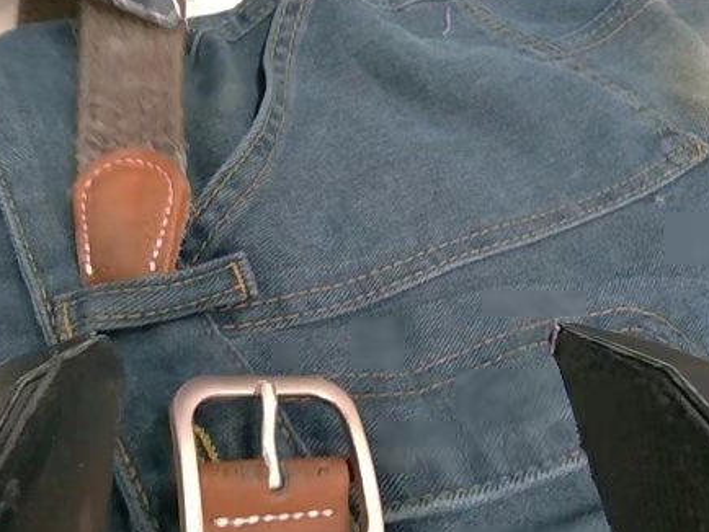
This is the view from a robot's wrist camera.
Measured from the camera, the buckle at (275, 483) is 11.7 cm away.
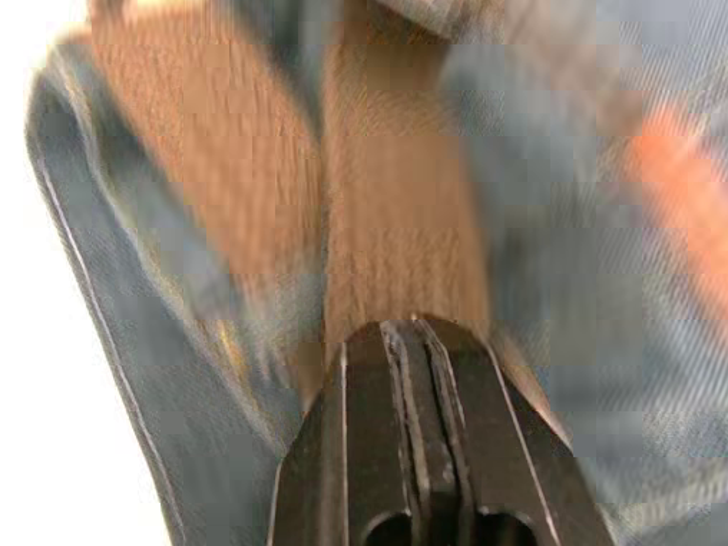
Measured from the camera, the belt at (396, 240) is 10.3 cm away.
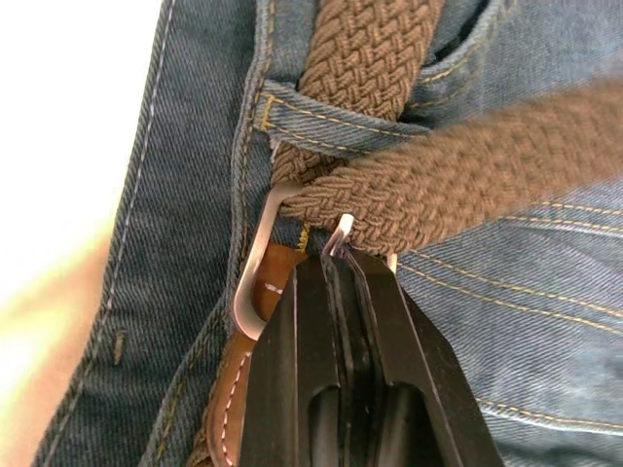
Measured from the camera, the surface at (67, 216) is 10.3 cm away.
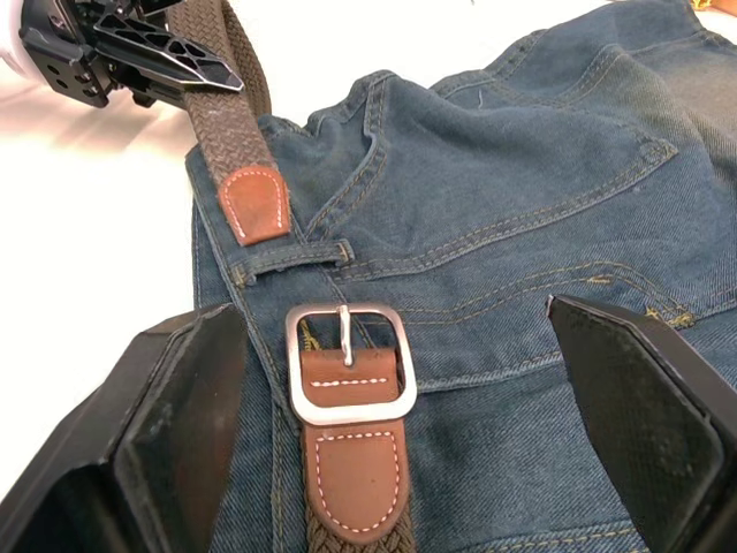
Measured from the camera, the surface at (515, 507) is 13.0 cm away.
